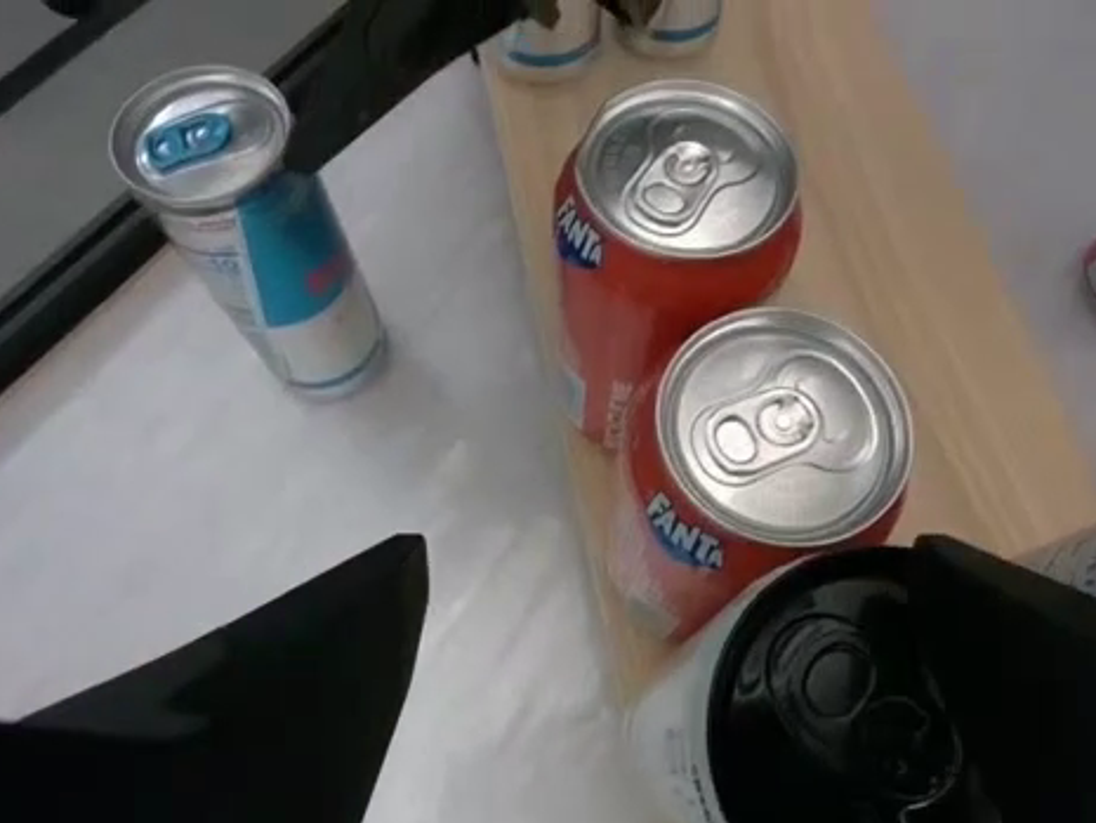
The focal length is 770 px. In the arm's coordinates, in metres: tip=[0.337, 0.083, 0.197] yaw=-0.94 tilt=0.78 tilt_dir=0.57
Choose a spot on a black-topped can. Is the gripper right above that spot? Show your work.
Black-topped can: pixel (793, 741)
Going straight down, the gripper lands at: (592, 701)
Error right in the picture ≈ 0.017 m
Error up in the picture ≈ -0.024 m
Picture right, in the arm's axes = (cos(yaw), sin(yaw)) = (cos(-0.94), sin(-0.94)) = (0.590, -0.808)
Picture up, in the arm's axes = (-sin(yaw), cos(yaw)) = (0.808, 0.590)
Move = error right · picture right + error up · picture up = 0.017 · (0.590, -0.808) + (-0.024) · (0.808, 0.590) = (-0.009, -0.028) m
Goal = tip + move = (0.337, 0.083) + (-0.009, -0.028) = (0.328, 0.055) m
Length of the move = √((-0.009)² + (-0.028)²) = 0.029 m
Lined up (within 0.02 m)? 0.029 ≥ 0.02, so no
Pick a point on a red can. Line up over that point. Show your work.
Red can: pixel (677, 215)
Going straight down, the gripper lands at: (592, 701)
Error right in the picture ≈ 0.011 m
Error up in the picture ≈ 0.090 m
Picture right, in the arm's axes = (cos(yaw), sin(yaw)) = (cos(-0.94), sin(-0.94)) = (0.590, -0.808)
Picture up, in the arm's axes = (-sin(yaw), cos(yaw)) = (0.808, 0.590)
Move = error right · picture right + error up · picture up = 0.011 · (0.590, -0.808) + 0.090 · (0.808, 0.590) = (0.079, 0.044) m
Goal = tip + move = (0.337, 0.083) + (0.079, 0.044) = (0.416, 0.127) m
Length of the move = √(0.079² + 0.044²) = 0.090 m
Already lined up (within 0.02 m)? 0.090 ≥ 0.02, so no
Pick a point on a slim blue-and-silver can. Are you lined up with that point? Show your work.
Slim blue-and-silver can: pixel (201, 128)
Going straight down, the gripper lands at: (592, 701)
Error right in the picture ≈ -0.121 m
Error up in the picture ≈ 0.146 m
Picture right, in the arm's axes = (cos(yaw), sin(yaw)) = (cos(-0.94), sin(-0.94)) = (0.590, -0.808)
Picture up, in the arm's axes = (-sin(yaw), cos(yaw)) = (0.808, 0.590)
Move = error right · picture right + error up · picture up = -0.121 · (0.590, -0.808) + 0.146 · (0.808, 0.590) = (0.047, 0.184) m
Goal = tip + move = (0.337, 0.083) + (0.047, 0.184) = (0.384, 0.267) m
Length of the move = √(0.047² + 0.184²) = 0.190 m
Lined up (within 0.02 m)? 0.190 ≥ 0.02, so no
